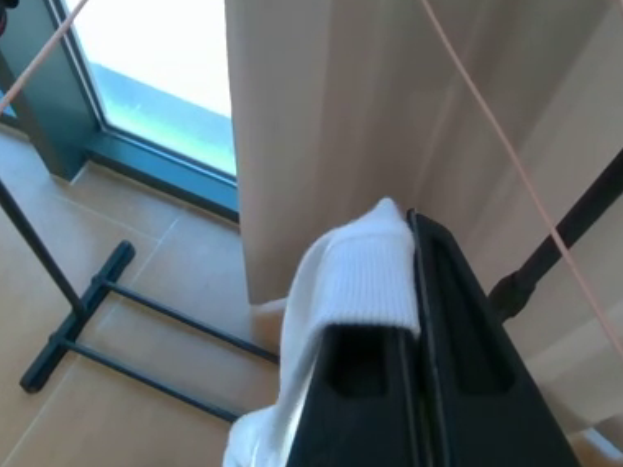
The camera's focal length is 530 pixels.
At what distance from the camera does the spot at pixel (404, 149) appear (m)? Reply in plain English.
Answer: In this image, the depth of the spot at pixel (404, 149) is roughly 0.77 meters.
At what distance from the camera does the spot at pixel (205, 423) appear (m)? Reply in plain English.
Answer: In this image, the depth of the spot at pixel (205, 423) is roughly 1.15 meters.
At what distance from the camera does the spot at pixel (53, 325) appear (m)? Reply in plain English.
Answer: In this image, the depth of the spot at pixel (53, 325) is roughly 1.25 meters.
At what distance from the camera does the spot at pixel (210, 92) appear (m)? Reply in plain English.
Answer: In this image, the depth of the spot at pixel (210, 92) is roughly 1.35 meters.
